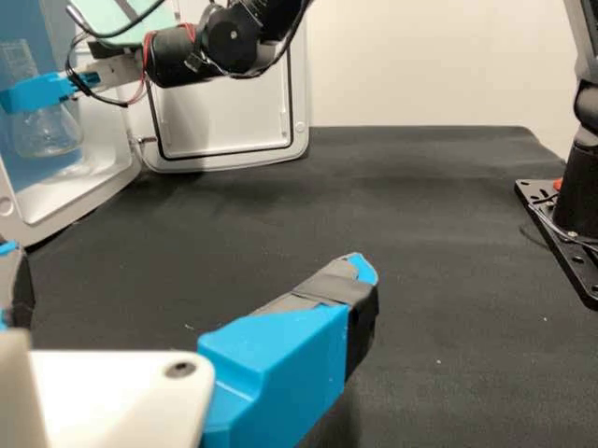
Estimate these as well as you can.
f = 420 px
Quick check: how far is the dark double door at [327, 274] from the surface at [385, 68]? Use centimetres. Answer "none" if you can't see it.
none
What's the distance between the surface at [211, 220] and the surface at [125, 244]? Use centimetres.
roughly 9.9 cm
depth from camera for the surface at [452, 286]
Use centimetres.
36.9 cm.
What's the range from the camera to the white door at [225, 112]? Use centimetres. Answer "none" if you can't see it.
Its depth is about 64.1 cm.
